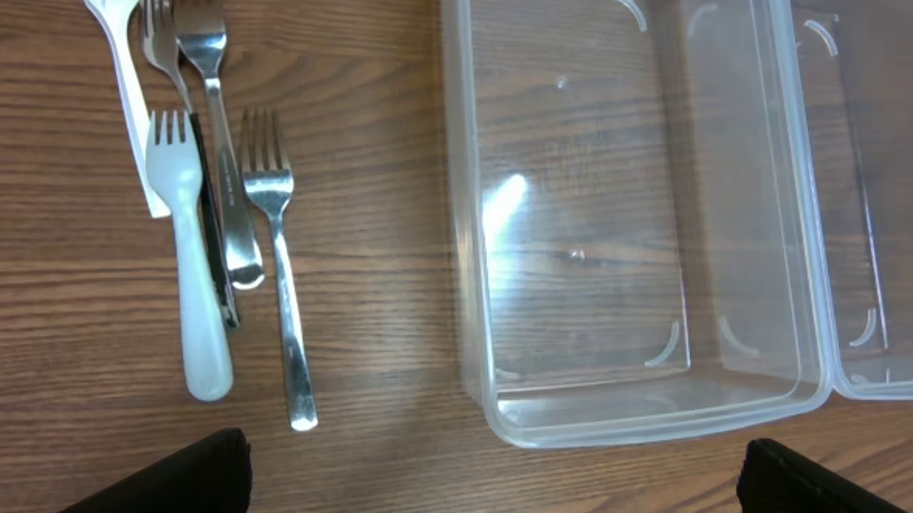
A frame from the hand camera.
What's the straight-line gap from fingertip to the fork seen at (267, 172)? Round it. Measured from the fingertips, the fork seen at (267, 172) is 24cm away.
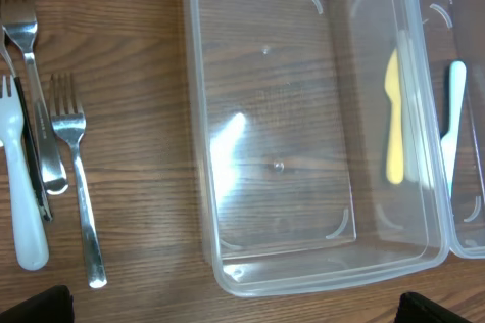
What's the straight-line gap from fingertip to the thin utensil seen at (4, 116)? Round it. Measured from the fingertips, the thin utensil seen at (4, 116) is 26cm away.
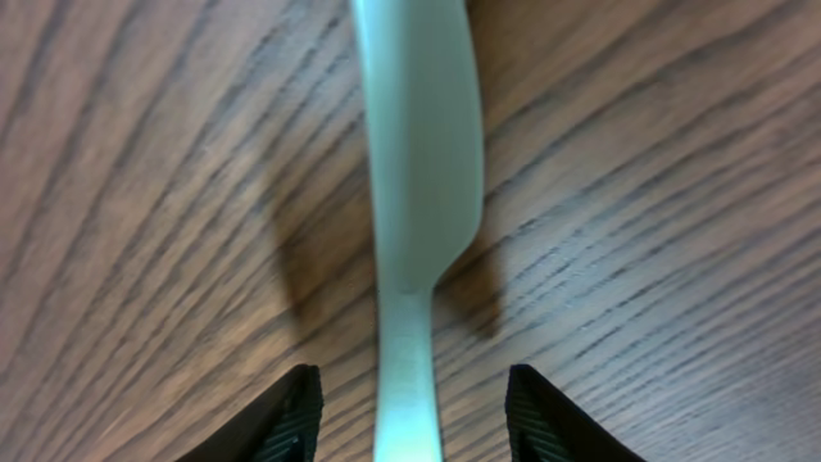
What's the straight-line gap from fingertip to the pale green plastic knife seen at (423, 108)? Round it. Measured from the fingertips, the pale green plastic knife seen at (423, 108) is 6cm away.
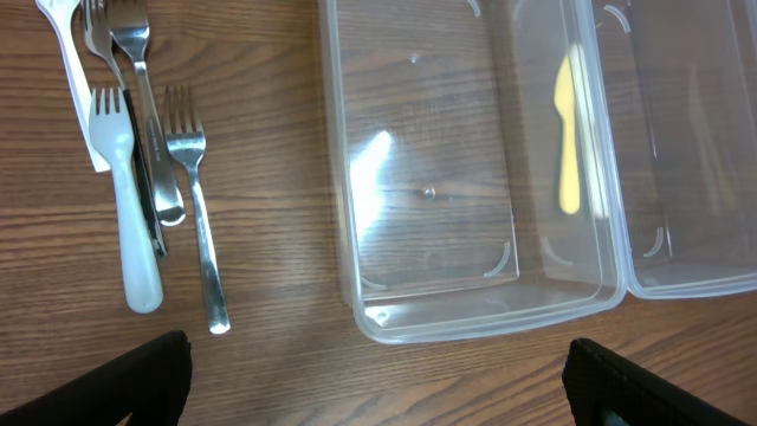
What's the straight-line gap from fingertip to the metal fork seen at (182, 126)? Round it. Measured from the fingertips, the metal fork seen at (182, 126) is 25cm away.
